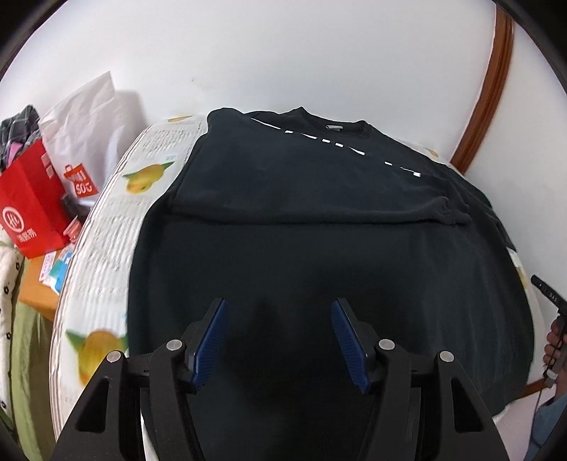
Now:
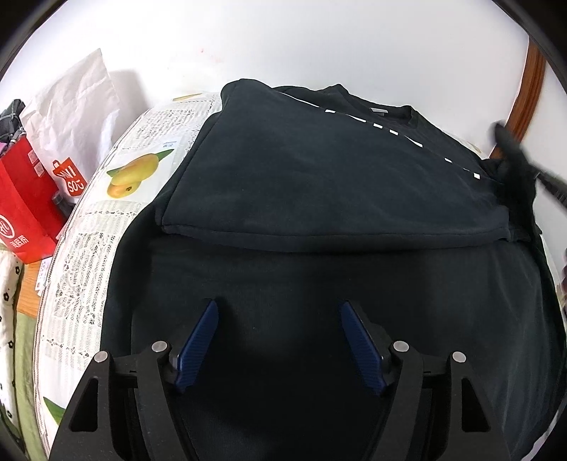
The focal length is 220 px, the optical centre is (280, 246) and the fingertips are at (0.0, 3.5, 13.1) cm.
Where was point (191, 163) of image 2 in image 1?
[190, 169]
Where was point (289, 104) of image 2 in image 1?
[257, 127]
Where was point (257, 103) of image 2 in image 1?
[233, 127]
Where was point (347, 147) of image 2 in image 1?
[299, 156]
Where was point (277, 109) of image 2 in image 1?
[249, 131]
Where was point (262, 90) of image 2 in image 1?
[237, 117]
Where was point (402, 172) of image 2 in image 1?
[337, 174]
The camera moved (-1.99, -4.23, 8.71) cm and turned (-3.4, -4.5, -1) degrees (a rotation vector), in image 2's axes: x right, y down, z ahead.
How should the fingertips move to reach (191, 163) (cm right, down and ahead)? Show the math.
In image 1: (190, 169)
Lens distortion: too large to triangulate
Depth ≈ 15.2 cm
Right of the camera ≈ -6.9 cm
Down from the camera ≈ -6.4 cm
From the fingertips = (right, down, depth) - fingertips = (-6.9, -6.4, 15.2) - (0.0, 3.5, 13.1) = (-6.9, -9.9, 2.1) cm
Would the fingertips close on that exact spot? no
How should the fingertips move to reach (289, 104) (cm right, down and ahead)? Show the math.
In image 1: (257, 127)
Lens distortion: too large to triangulate
Depth ≈ 22.8 cm
Right of the camera ≈ 1.1 cm
Down from the camera ≈ -17.3 cm
From the fingertips = (right, down, depth) - fingertips = (1.1, -17.3, 22.8) - (0.0, 3.5, 13.1) = (1.1, -20.8, 9.7) cm
Would the fingertips close on that exact spot? no
